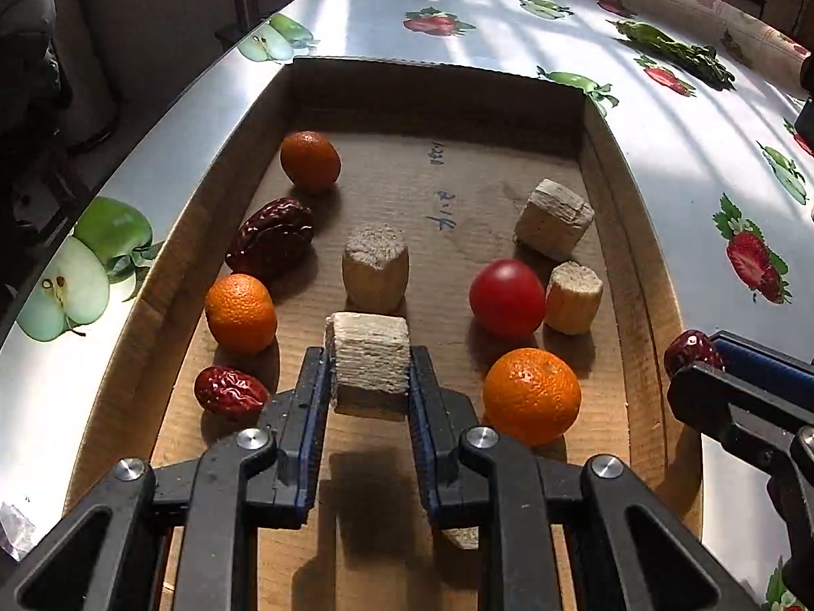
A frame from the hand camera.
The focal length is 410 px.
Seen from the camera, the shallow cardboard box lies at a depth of 6.6 inches.
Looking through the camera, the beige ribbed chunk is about 4.4 inches away.
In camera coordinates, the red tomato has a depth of 5.8 inches.
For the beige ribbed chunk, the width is 0.9 inches.
